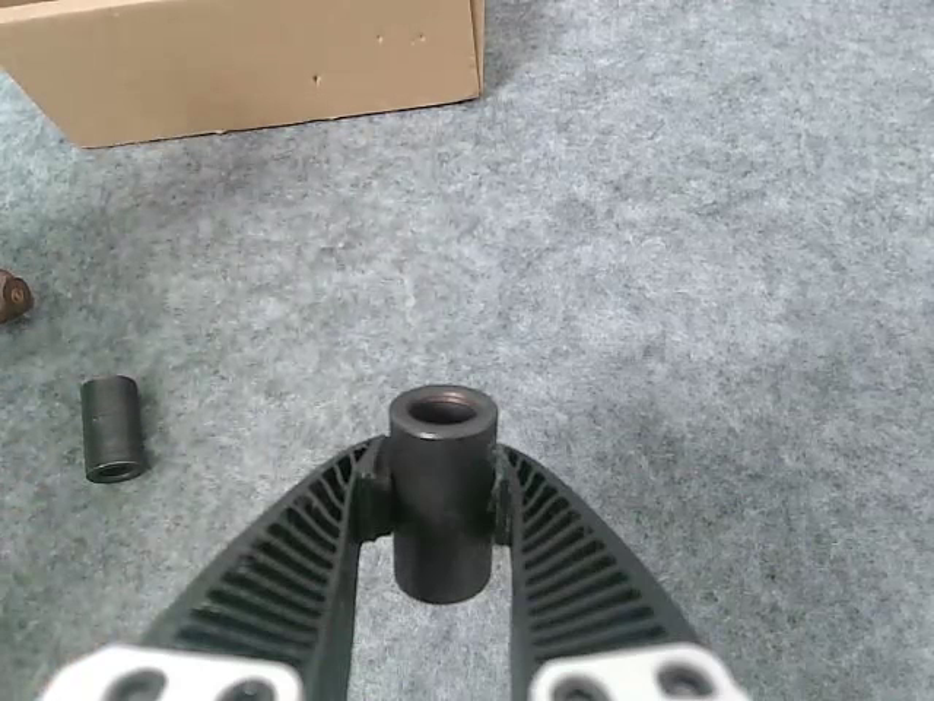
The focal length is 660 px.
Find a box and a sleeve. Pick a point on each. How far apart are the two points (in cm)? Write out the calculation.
Box: at (250, 66), depth ≈ 26.3 cm
Sleeve: at (111, 427), depth ≈ 22.6 cm
Offset across the image ≈ 14.2 cm
Depth offset = 26.3 − 22.6 = 3.7 cm
Straight-line distance = √(offset across the image² + depth offset²) = √(14.2² + 3.7²) = 14.7 cm
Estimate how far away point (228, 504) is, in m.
0.225
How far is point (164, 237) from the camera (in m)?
0.273
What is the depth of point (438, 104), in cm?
28.8
